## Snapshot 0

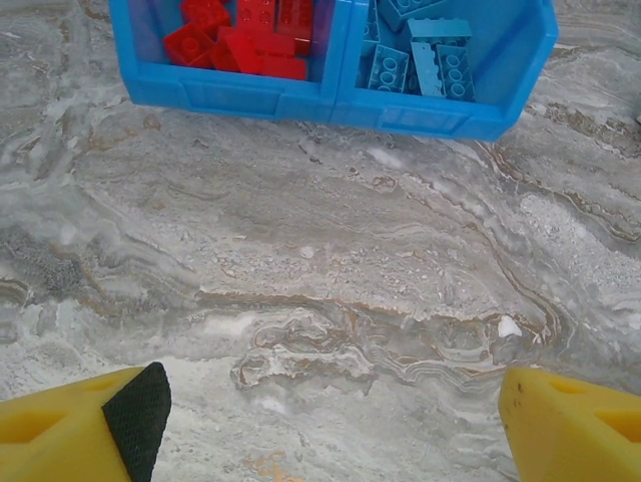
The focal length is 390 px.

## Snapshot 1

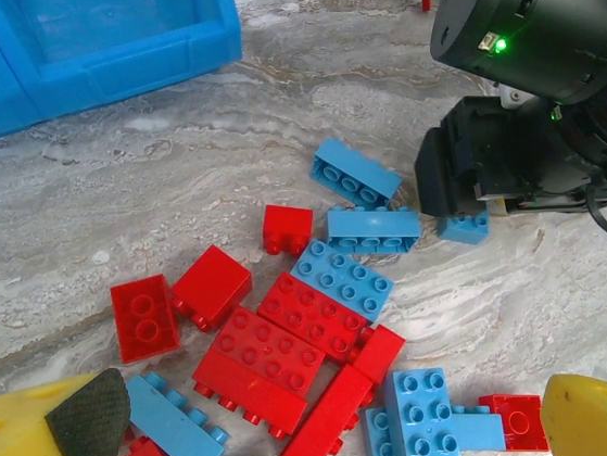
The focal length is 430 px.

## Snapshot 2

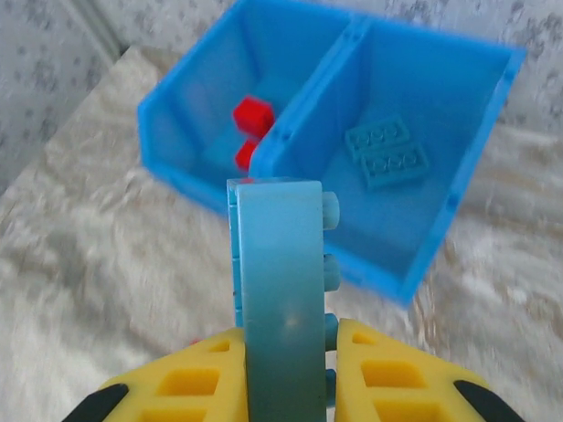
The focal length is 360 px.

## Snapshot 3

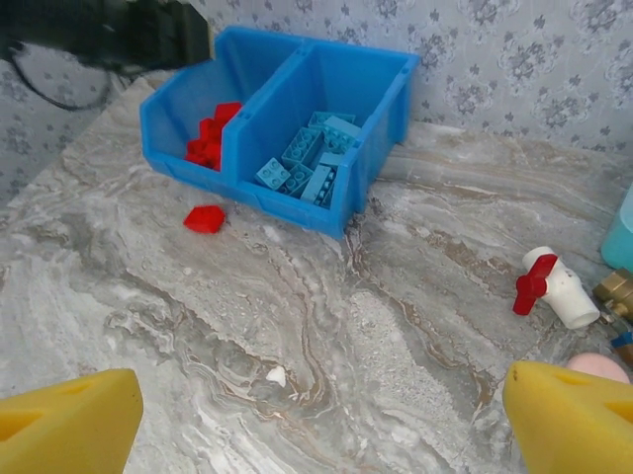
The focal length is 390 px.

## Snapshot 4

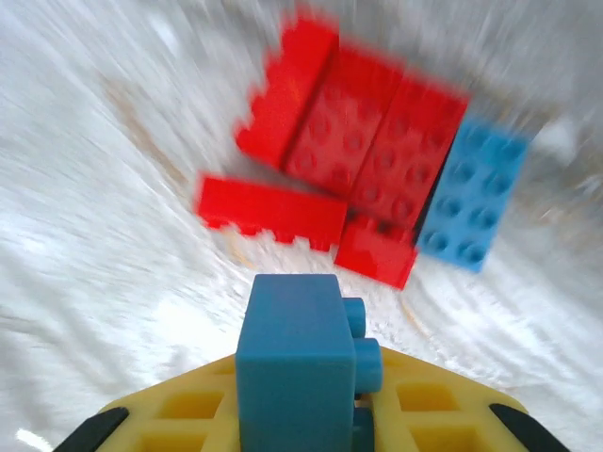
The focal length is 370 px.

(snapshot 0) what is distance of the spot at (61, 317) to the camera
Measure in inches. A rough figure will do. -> 11 inches
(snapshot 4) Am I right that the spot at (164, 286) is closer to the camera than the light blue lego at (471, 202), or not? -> Nope
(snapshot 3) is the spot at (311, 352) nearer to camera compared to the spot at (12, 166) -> Yep
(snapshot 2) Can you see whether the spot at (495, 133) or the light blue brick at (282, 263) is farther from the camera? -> The spot at (495, 133)
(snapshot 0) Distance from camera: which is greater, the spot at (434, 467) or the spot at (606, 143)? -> The spot at (606, 143)
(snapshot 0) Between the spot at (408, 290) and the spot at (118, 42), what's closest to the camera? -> The spot at (118, 42)
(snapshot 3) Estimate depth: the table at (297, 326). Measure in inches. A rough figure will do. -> 17 inches
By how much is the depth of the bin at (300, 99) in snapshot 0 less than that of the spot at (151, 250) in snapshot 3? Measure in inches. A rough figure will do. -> 8 inches
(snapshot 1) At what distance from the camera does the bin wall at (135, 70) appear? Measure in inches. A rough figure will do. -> 12 inches
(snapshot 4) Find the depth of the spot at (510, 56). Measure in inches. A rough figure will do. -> 7 inches
